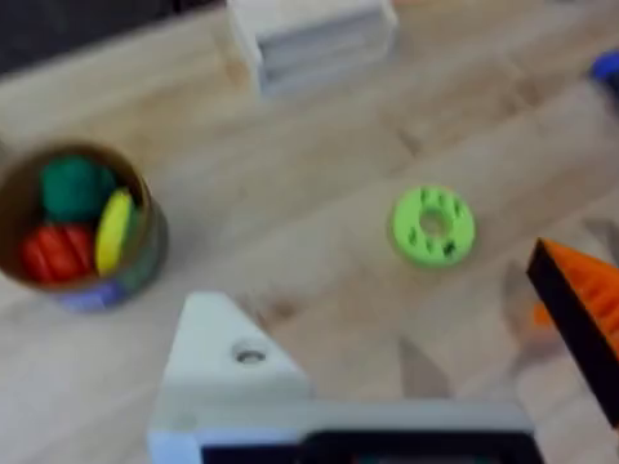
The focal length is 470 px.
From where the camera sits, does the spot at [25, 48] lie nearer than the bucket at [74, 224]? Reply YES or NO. NO
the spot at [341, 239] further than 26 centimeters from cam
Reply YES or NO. YES
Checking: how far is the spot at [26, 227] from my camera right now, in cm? The camera is 45.3 centimeters from the spot at [26, 227].
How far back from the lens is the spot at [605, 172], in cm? I'd say 57.0 centimeters.
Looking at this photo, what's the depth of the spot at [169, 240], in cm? Maybe 50.8 centimeters.
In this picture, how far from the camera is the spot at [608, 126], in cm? Approximately 59.5 centimeters.
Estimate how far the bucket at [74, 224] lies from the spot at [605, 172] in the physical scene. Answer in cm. 59.9 centimeters
